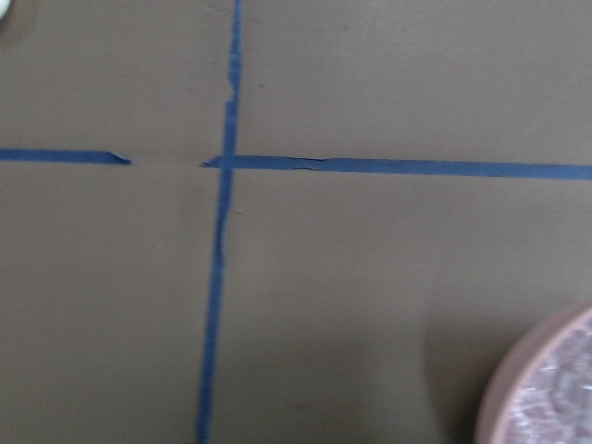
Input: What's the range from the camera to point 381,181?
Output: 30.7 cm
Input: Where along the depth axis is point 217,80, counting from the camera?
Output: 32.2 cm
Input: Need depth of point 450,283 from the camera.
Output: 29.8 cm
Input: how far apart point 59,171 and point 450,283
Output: 30.3 cm
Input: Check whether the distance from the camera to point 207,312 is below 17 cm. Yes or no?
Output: no
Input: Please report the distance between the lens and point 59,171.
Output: 32.9 cm
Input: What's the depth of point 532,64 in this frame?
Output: 30.2 cm
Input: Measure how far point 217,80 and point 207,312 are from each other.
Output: 17.2 cm
